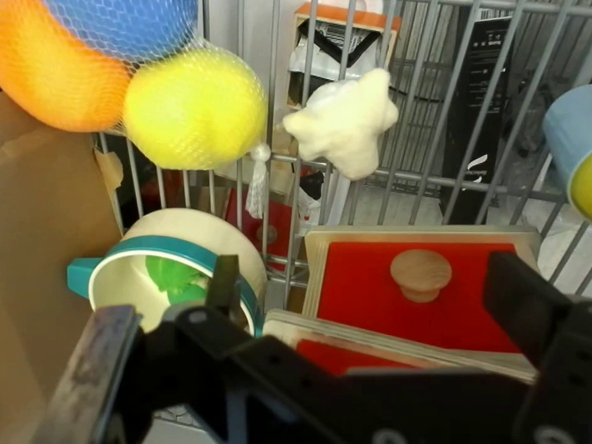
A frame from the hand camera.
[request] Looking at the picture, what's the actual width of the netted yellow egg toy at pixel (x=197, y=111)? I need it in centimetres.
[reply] ~7.9 centimetres
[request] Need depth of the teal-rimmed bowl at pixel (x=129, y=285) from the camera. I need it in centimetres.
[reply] ~36.5 centimetres
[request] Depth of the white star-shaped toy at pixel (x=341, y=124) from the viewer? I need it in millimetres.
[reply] ~240 millimetres
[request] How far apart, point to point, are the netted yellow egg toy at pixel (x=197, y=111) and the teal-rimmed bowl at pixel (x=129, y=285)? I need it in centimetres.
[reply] ~18.8 centimetres
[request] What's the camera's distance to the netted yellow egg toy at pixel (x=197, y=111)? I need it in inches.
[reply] ~9.2 inches
